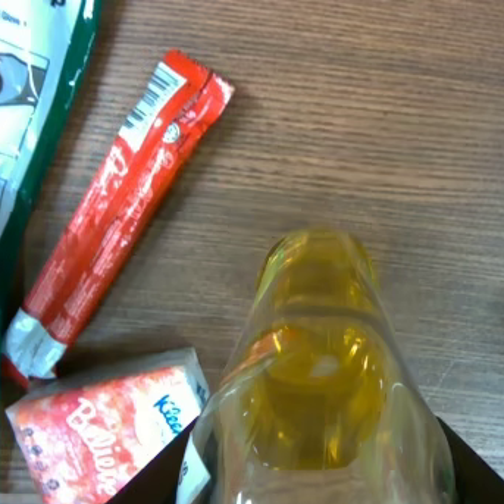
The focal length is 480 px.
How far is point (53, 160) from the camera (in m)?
0.194
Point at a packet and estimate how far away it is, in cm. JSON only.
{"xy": [182, 103], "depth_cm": 18.1}
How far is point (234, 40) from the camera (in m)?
0.190
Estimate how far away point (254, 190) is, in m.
0.202
